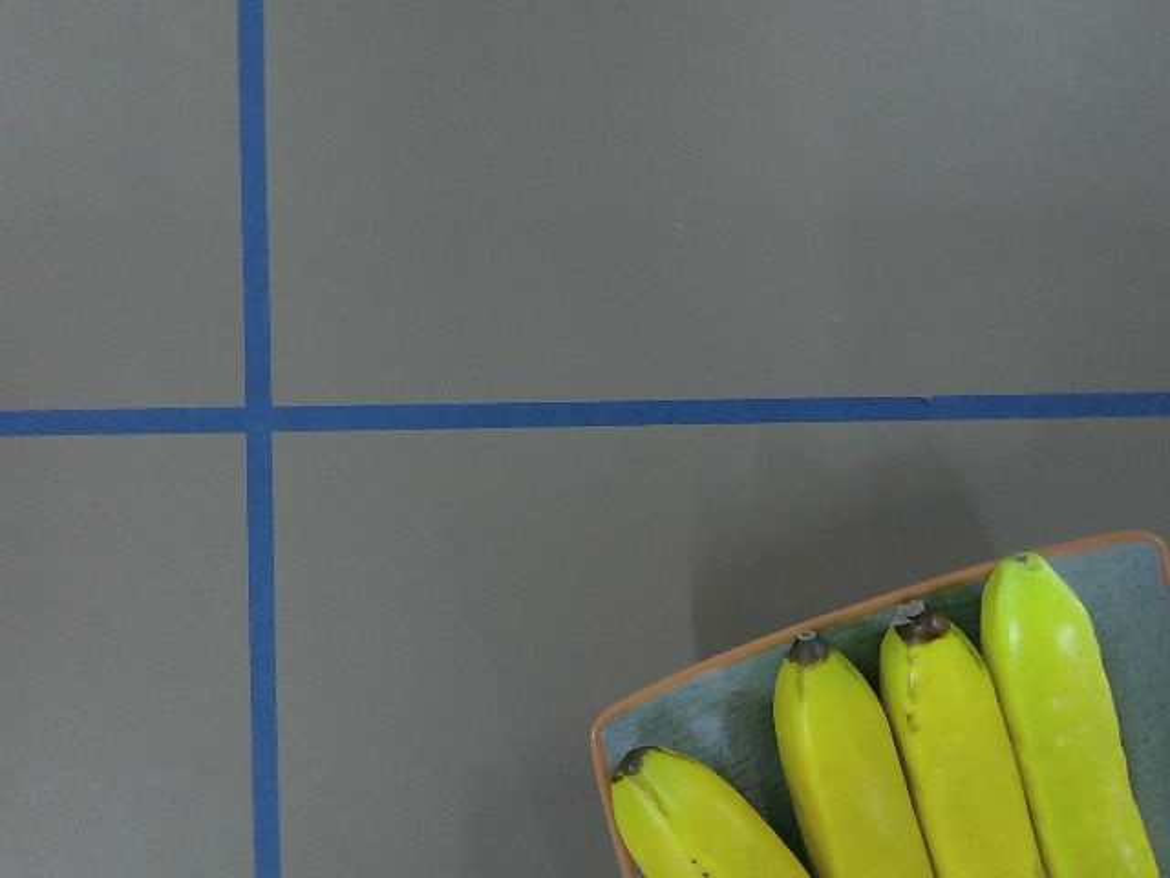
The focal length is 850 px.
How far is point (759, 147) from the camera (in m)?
0.342
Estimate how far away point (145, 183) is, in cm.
33.1
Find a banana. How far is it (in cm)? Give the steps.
Location: (1042, 650)
Endpoints: (1012, 737), (1113, 707)
Size in pixels = √((1113 - 1012)² + (737 - 707)²) = 105 px
Real size ≈ 3.4 cm
Depth = focal length · real size / size in pixels = 850 · 3.4 / 105 = 27.5 cm
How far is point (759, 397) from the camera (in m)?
0.343
